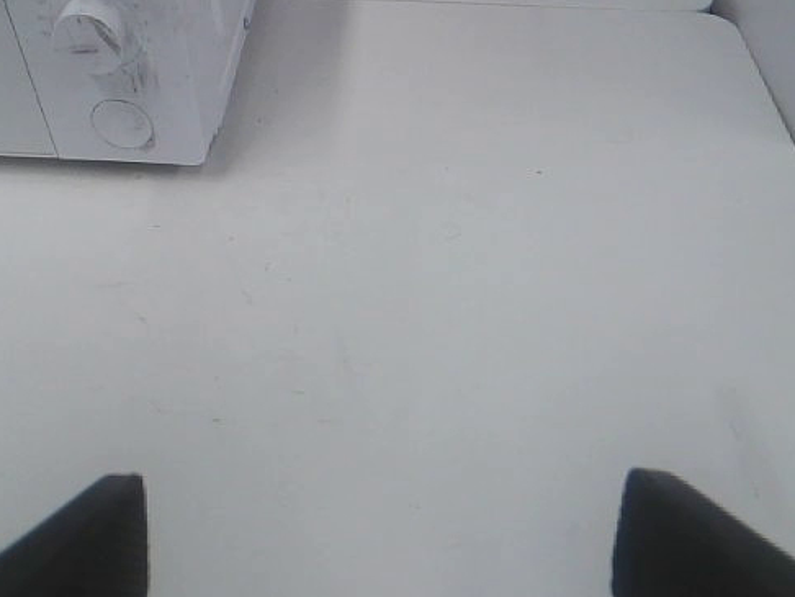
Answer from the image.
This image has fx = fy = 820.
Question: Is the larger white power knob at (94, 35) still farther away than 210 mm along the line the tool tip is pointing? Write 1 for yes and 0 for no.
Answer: 1

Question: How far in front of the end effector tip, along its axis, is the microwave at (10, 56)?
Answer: Approximately 39 cm.

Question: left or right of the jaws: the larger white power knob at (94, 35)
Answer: Left.

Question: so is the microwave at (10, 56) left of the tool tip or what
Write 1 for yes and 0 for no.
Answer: 1

